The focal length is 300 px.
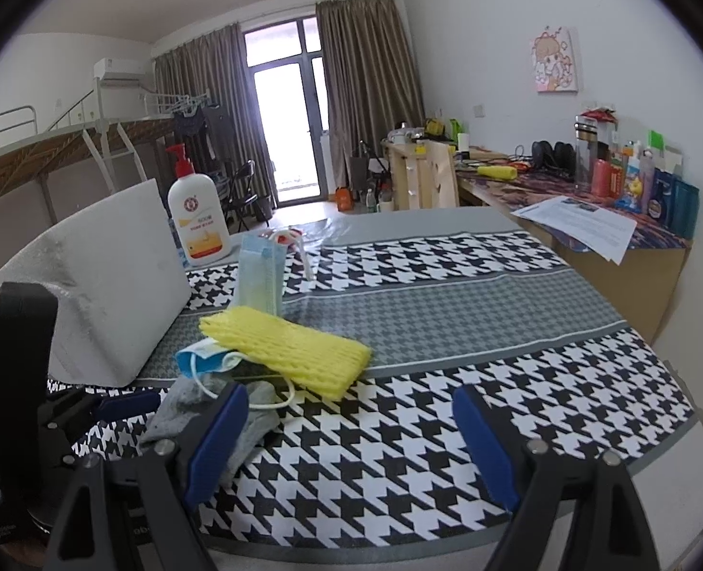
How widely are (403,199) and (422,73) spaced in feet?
5.77

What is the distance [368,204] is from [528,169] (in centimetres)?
201.0

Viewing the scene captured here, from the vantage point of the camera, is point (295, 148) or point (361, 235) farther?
point (295, 148)

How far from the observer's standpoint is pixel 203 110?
2.36 meters

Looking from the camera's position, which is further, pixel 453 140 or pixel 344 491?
pixel 453 140

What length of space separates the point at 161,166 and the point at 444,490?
441.8 centimetres

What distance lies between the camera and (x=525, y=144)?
3.941 feet

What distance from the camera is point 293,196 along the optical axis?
12.437 ft

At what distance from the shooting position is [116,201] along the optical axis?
20.7cm

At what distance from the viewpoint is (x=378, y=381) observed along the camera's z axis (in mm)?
196

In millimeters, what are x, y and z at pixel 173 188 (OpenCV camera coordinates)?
(-267, -151, 369)

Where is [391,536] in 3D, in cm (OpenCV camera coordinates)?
(2.0, 12.1, 10.3)

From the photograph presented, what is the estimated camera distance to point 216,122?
2861 millimetres

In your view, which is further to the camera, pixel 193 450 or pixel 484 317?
pixel 484 317

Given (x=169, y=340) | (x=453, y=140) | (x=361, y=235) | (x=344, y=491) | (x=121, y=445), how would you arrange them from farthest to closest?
(x=453, y=140) → (x=361, y=235) → (x=169, y=340) → (x=121, y=445) → (x=344, y=491)

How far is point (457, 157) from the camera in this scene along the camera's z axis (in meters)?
1.07

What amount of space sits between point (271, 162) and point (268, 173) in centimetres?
16.9

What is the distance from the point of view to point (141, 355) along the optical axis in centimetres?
22.8

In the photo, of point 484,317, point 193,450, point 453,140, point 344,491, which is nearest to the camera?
point 193,450

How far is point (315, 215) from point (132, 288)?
3122 mm

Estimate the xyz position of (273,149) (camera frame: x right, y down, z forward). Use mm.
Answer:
(-1015, -1803, 3498)

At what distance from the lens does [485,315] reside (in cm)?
24.2

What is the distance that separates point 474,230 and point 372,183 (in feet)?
8.98
